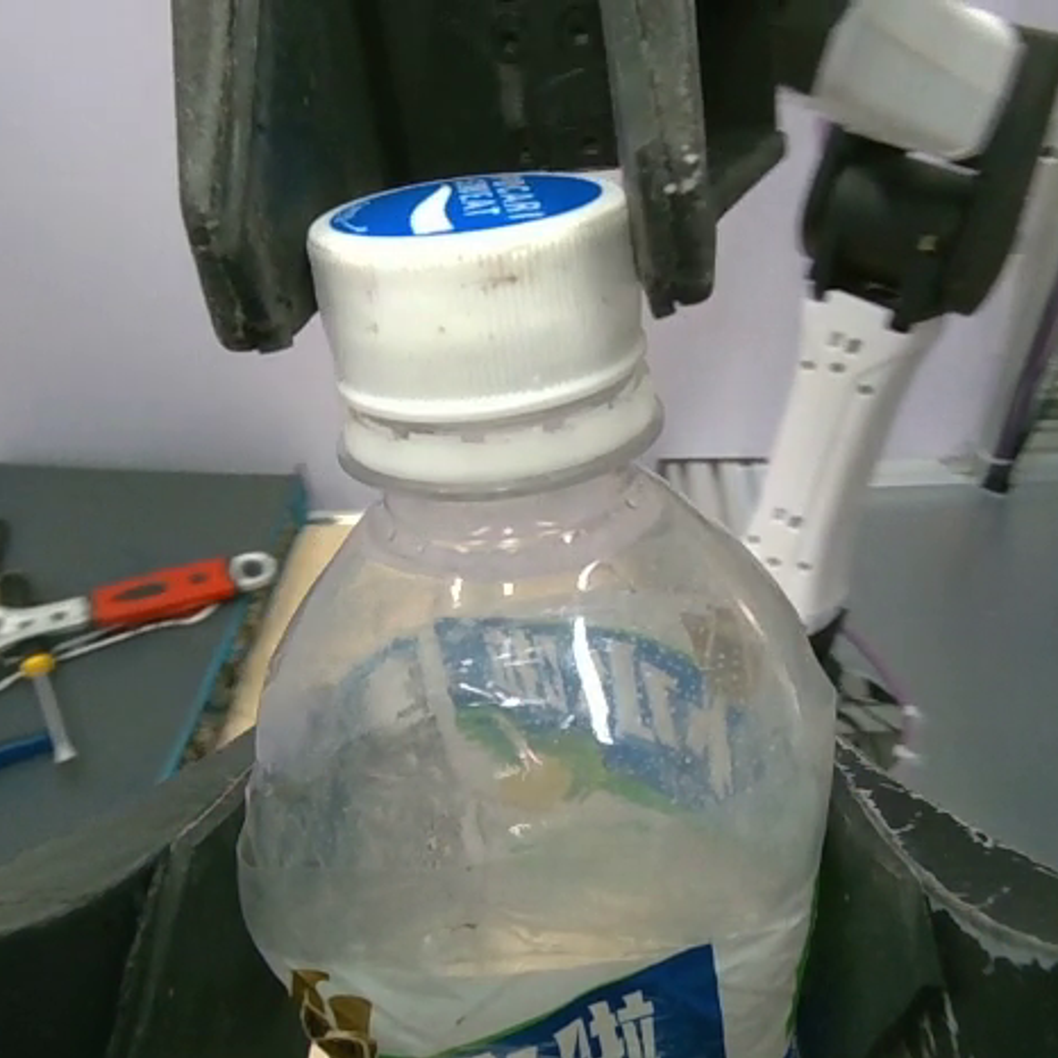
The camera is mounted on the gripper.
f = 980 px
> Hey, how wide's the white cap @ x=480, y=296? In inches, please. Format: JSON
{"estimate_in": 1.1}
